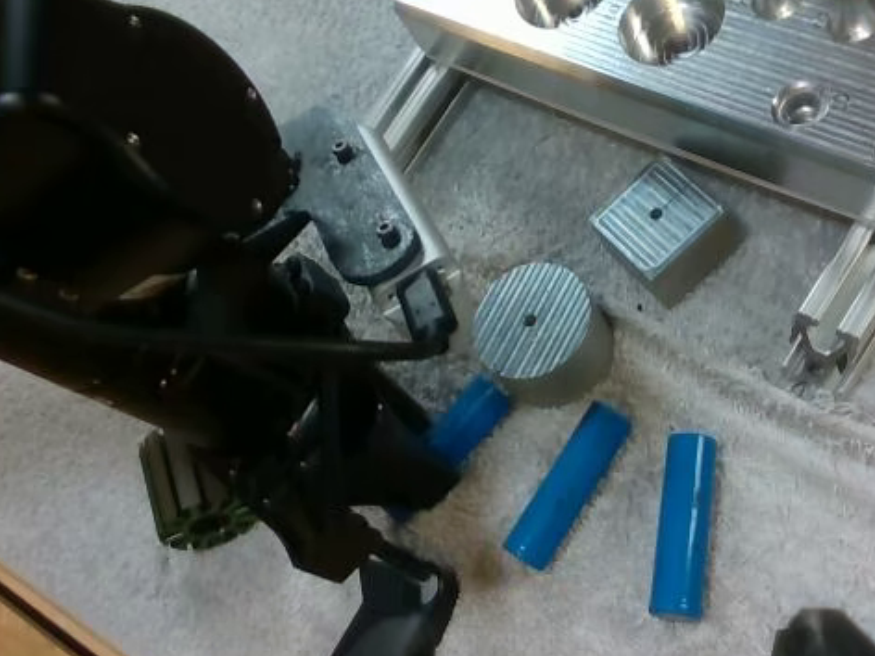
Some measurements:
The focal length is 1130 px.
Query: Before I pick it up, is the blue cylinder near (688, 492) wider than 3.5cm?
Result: no
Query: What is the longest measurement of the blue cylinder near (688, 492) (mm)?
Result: about 64mm
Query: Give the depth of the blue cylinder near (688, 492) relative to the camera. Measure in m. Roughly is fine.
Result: about 0.40m
